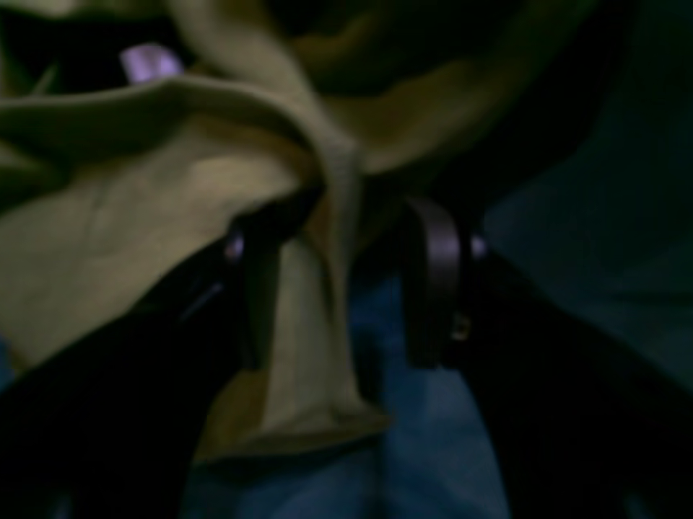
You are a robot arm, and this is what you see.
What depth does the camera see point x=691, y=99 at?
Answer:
about 128 mm
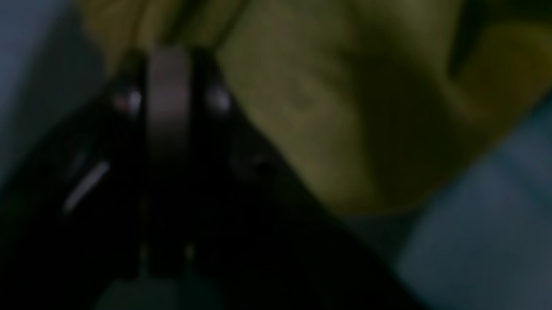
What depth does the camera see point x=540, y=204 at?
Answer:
about 207 mm
